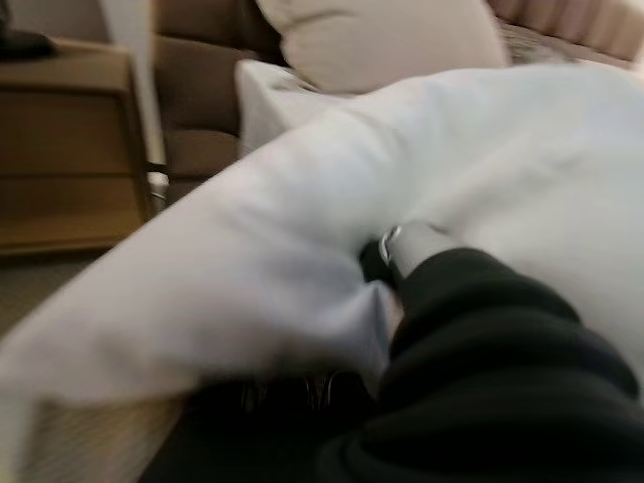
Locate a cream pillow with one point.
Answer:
(382, 40)

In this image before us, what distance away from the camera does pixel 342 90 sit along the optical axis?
0.599m

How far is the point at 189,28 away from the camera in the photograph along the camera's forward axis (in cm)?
72.7

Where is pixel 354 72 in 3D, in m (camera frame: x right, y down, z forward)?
(0.066, -0.341, 0.612)

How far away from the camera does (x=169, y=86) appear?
750mm

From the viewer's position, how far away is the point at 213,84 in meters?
0.764

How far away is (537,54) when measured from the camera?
0.789m

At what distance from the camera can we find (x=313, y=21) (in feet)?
1.979

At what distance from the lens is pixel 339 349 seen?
76 millimetres

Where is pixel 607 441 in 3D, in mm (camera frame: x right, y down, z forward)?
(31, 21, 33)

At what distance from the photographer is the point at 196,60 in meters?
0.743
